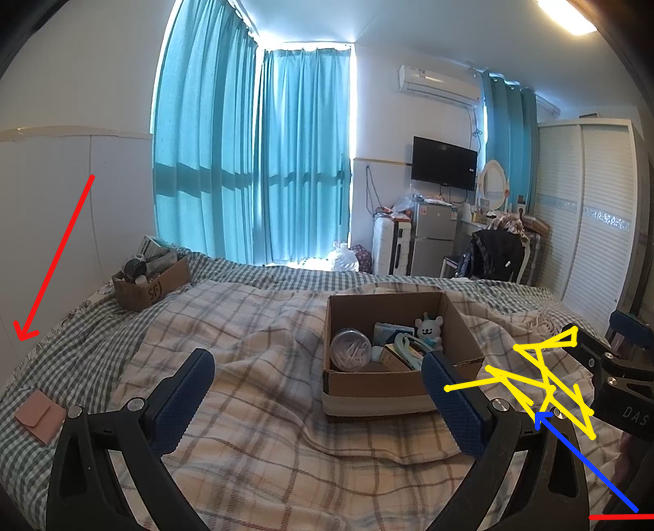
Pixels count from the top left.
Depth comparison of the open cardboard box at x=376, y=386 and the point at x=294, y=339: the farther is the point at x=294, y=339.
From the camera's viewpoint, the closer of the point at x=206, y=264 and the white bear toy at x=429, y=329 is the white bear toy at x=429, y=329.
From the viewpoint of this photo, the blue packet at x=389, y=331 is 0.424 m away.
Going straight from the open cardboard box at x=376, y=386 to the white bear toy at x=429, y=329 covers 0.189 m.
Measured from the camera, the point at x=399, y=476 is 0.227 m away.
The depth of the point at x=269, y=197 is 2.395 m.
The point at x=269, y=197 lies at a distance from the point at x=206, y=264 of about 1.806 m.
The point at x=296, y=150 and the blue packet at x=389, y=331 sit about 2.302 m from each other.
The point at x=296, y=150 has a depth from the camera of 2.245 m.
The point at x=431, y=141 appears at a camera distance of 1.958 m.
